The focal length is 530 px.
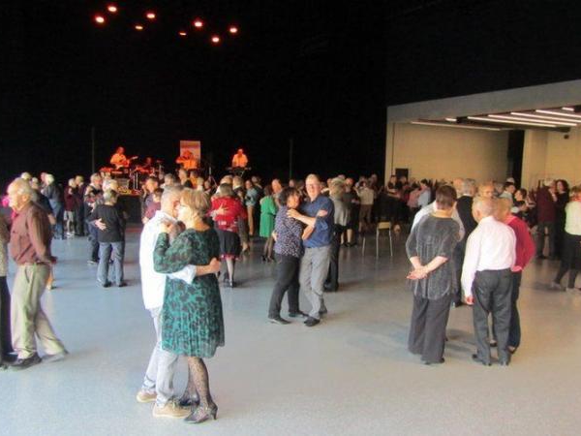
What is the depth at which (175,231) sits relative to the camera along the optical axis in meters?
3.11

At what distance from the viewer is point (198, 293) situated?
9.96ft

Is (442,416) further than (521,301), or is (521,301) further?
(521,301)

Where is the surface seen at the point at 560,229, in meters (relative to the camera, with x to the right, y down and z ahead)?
(4.68, 0.19, 9.22)

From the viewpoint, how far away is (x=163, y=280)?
10.9ft

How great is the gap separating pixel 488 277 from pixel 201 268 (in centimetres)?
242

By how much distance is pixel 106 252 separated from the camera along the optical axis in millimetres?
6701

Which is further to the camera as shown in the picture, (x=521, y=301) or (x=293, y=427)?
(x=521, y=301)

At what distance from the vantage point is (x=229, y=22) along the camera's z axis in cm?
1504

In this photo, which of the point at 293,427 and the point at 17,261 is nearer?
the point at 293,427

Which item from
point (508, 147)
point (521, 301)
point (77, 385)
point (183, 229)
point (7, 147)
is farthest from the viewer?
point (508, 147)

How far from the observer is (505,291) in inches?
168

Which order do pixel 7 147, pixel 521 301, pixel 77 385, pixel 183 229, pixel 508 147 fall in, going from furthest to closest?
pixel 508 147
pixel 7 147
pixel 521 301
pixel 77 385
pixel 183 229

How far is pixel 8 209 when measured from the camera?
1144cm

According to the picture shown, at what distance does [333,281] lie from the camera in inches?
269

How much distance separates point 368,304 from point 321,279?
115 centimetres

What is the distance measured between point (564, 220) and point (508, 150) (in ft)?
51.4

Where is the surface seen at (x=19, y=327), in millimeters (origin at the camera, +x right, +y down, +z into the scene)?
(-2038, 820, 4027)

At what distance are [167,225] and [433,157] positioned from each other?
19.1 metres

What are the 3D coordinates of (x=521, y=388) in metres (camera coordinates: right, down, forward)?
(1.69, 1.25, 3.89)

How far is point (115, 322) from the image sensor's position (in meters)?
5.23

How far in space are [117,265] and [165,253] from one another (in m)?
4.12

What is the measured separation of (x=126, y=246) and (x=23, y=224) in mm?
6012
